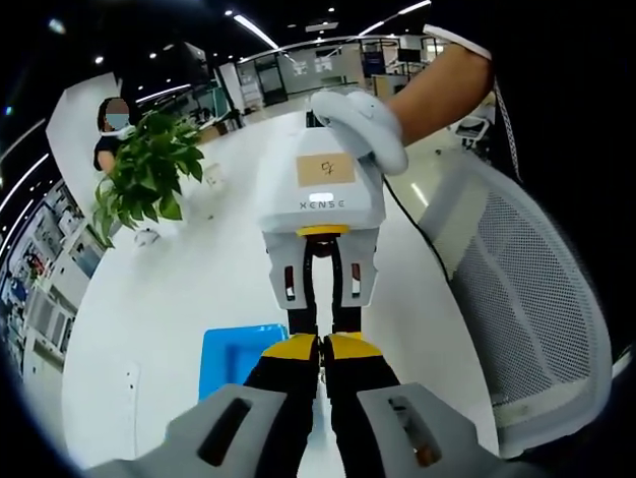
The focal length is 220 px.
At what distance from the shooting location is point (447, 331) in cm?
23.0

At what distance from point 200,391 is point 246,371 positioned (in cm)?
7.5

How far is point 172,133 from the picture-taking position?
385mm

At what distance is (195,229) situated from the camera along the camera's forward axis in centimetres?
52.6

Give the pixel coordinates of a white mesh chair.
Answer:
(539, 317)

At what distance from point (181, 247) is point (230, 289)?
247 mm

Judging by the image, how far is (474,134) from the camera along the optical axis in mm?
1448

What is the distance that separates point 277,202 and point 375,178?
53 millimetres

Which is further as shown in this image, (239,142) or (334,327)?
(239,142)

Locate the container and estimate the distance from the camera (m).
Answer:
[230, 356], 0.262 m

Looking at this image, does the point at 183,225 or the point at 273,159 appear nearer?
the point at 273,159

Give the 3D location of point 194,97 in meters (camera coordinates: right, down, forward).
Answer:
(-3.167, -3.616, 3.909)

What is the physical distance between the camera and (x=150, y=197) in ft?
1.29

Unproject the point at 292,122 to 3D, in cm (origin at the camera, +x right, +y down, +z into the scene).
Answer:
(-15.4, -68.7, 113.0)

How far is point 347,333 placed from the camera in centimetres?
15.5

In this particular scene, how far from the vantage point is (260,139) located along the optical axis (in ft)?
3.28

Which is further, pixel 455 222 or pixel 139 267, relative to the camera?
pixel 139 267

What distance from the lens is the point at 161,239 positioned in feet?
1.77

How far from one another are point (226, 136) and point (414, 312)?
1579mm
